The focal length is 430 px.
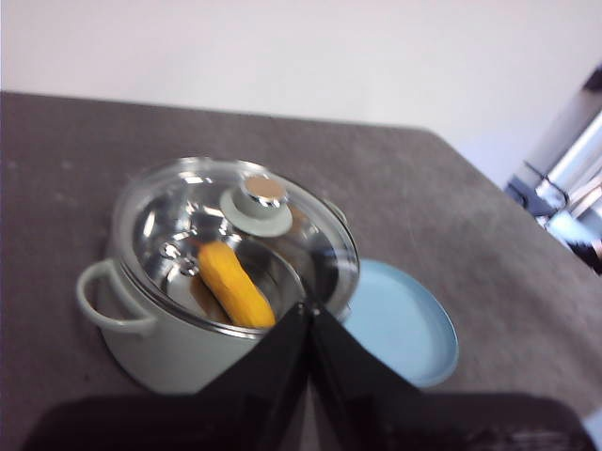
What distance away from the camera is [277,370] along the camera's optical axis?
87 mm

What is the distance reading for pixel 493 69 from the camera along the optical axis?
118.0 cm

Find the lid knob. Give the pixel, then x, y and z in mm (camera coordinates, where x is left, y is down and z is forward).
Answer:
(257, 204), at (44, -19, 369)

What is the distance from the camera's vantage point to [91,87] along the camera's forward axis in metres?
0.752

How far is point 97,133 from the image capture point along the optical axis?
67.9 centimetres

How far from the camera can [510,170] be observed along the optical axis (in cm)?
164.5

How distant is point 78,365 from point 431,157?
910 mm

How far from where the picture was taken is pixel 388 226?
30.27 inches

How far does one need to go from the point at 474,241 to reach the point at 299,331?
0.796 meters

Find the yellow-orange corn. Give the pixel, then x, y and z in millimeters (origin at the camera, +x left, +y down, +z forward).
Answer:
(234,284), at (72, 58, 420)

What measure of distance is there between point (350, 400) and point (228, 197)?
0.338 m

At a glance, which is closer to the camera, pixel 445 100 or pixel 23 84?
pixel 23 84

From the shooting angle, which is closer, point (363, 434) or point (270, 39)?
point (363, 434)

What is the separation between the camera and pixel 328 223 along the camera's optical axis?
1.584 ft

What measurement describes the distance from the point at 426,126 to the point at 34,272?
3.467ft

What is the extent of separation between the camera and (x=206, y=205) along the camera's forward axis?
47.2 centimetres

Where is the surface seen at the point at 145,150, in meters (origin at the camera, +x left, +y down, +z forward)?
(0.261, -0.121, 0.688)

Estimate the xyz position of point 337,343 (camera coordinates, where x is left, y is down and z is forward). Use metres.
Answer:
(-0.007, 0.027, 0.099)

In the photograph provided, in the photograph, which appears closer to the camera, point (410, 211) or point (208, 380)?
point (208, 380)
